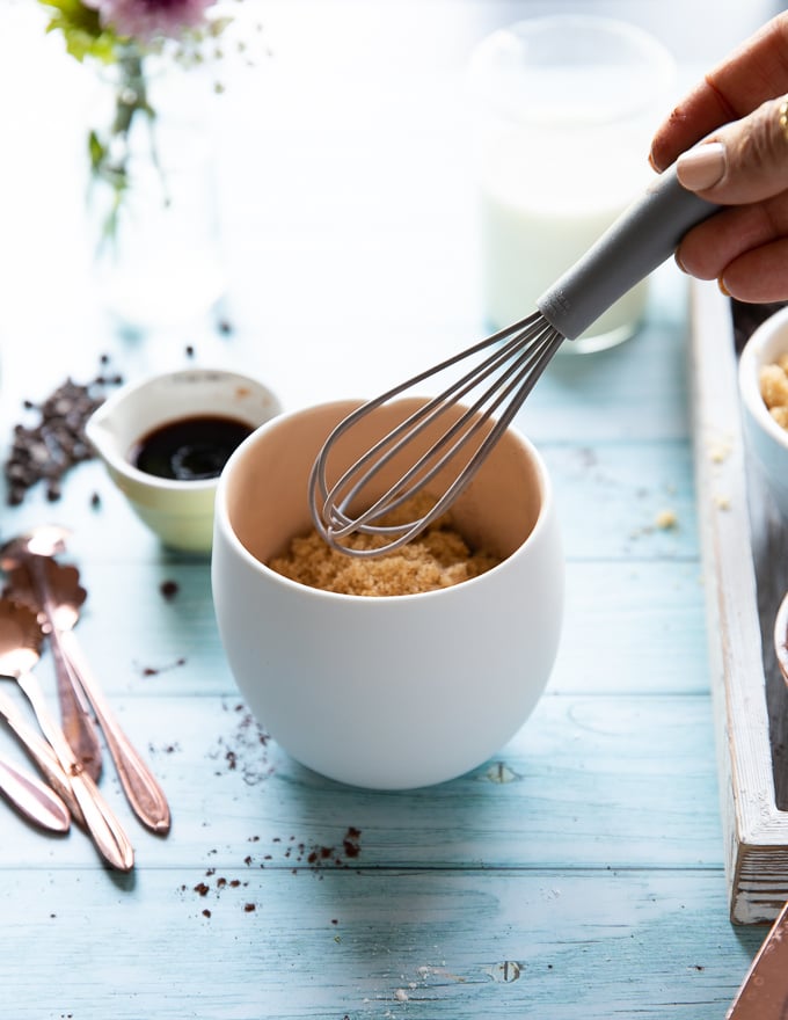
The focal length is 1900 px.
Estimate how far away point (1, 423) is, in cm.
65.1
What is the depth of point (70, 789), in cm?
52.1
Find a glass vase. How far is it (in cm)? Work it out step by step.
Location: (154, 195)
Opposite edges: (147, 58), (159, 327)
Size in pixels = √((159 − 147)² + (327 − 58)²) = 269 px
True size ≈ 9.5 cm
Distance from the camera = focal length × true size ÷ size in pixels = 1900 × 9.5 ÷ 269 = 67.1 cm
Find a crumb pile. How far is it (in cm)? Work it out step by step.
Location: (386, 568)
Opposite edges: (272, 568), (495, 556)
Size in pixels = √((495 − 272)² + (568 − 556)²) = 223 px
True size ≈ 6.1 cm
Distance from the camera = focal length × true size ÷ size in pixels = 1900 × 6.1 ÷ 223 = 52.0 cm
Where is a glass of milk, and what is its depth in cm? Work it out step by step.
Location: (561, 155)
Opposite edges: (561, 348), (582, 16)
Size in pixels = √((582 − 561)² + (348 − 16)²) = 333 px
True size ≈ 11.8 cm
Distance from the camera = focal length × true size ÷ size in pixels = 1900 × 11.8 ÷ 333 = 67.3 cm
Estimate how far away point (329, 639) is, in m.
0.465
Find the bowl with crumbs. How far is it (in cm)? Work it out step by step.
Location: (388, 614)
Opposite edges: (218, 496), (534, 705)
Size in pixels = √((534 − 218)² + (705 − 496)²) = 379 px
True size ≈ 9.7 cm
Distance from the camera = focal length × true size ÷ size in pixels = 1900 × 9.7 ÷ 379 = 48.6 cm
